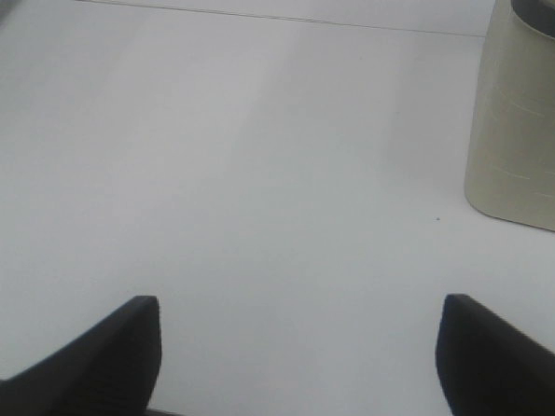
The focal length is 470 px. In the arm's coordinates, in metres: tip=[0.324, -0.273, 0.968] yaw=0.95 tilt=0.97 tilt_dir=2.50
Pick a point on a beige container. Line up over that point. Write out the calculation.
Beige container: pixel (541, 122)
Spot straight below the gripper: below the image
Offset right in the image ≈ 0.197 m
Offset up in the image ≈ 0.217 m
Image right, in the arm's axes = (cos(yaw), sin(yaw)) = (cos(0.95), sin(0.95)) = (0.582, 0.813)
Image up, in the arm's axes = (-sin(yaw), cos(yaw)) = (-0.813, 0.582)
Move = offset right × image right + offset up × image up = 0.197 × (0.582, 0.813) + 0.217 × (-0.813, 0.582) = (-0.062, 0.286) m
Goal = tip + move = (0.324, -0.273) + (-0.062, 0.286) = (0.262, 0.013) m
Length of the move = √((-0.062)² + 0.286²) = 0.293 m
Lined up to begin with (within 0.02 m)? 0.293 ≥ 0.02, so no
